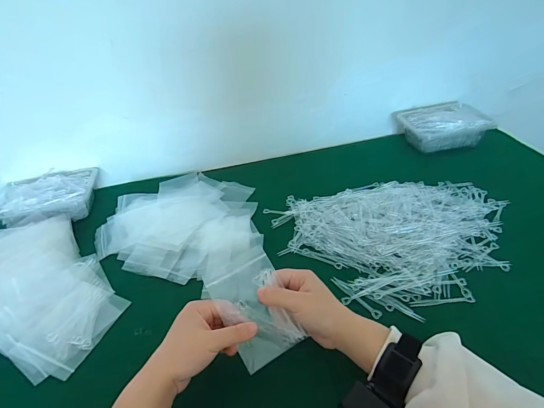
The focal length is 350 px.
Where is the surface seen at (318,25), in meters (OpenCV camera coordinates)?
(0.109, -0.414, 0.814)

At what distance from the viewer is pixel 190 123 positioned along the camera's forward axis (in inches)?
30.38

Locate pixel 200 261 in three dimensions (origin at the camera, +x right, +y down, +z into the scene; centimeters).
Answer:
(-11.1, 9.0, 54.5)

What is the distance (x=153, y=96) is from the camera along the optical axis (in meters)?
0.773

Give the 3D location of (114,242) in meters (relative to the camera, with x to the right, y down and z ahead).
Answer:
(-0.266, 0.066, 0.597)

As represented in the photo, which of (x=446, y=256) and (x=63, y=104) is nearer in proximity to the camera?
(x=446, y=256)

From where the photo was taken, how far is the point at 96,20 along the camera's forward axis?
755mm

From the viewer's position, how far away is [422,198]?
59.7 cm

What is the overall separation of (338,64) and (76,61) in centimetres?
57.0

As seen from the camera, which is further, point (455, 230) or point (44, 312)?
point (455, 230)

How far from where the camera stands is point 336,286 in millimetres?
485

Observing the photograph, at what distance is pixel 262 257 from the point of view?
1.348 feet

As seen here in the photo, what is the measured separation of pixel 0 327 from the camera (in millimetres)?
452

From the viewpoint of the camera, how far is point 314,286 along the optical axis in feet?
1.305

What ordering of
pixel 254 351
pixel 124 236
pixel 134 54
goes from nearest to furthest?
pixel 254 351
pixel 124 236
pixel 134 54

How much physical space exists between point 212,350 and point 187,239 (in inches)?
10.08

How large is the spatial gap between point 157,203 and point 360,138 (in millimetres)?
465

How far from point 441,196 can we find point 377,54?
389mm

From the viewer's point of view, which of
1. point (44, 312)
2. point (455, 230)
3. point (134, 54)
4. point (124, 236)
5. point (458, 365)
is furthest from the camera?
point (134, 54)

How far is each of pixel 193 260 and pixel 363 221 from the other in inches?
11.08

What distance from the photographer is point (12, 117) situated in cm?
78.8

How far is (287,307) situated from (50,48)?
754 millimetres

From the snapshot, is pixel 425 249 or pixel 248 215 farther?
pixel 248 215
